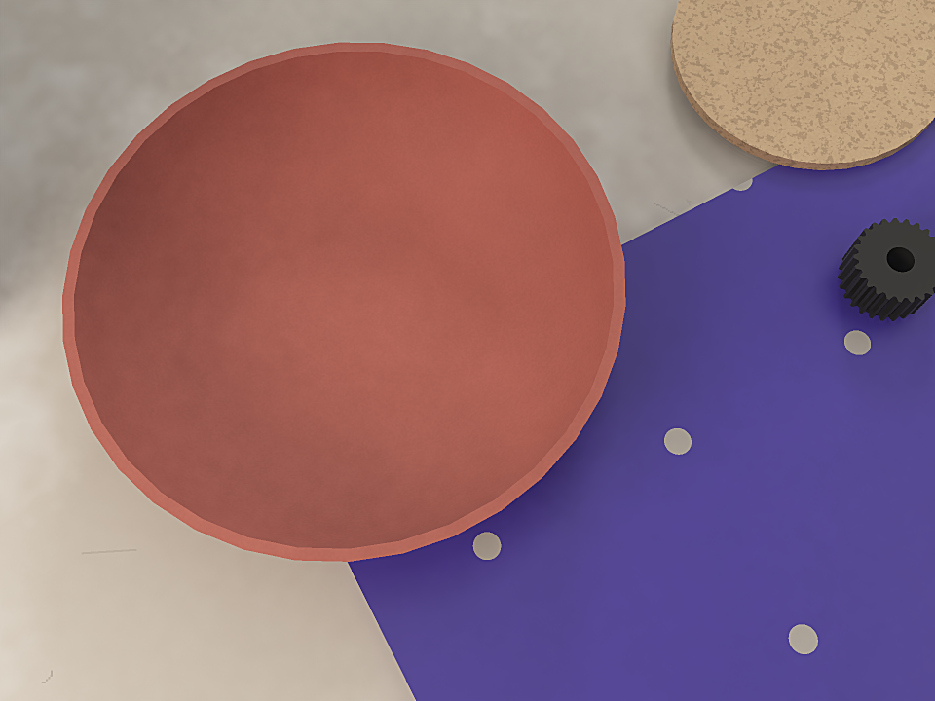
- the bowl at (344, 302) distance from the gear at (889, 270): 0.152 m.
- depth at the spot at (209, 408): 0.283 m.
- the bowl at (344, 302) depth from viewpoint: 0.297 m.
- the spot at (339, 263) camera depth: 0.301 m.
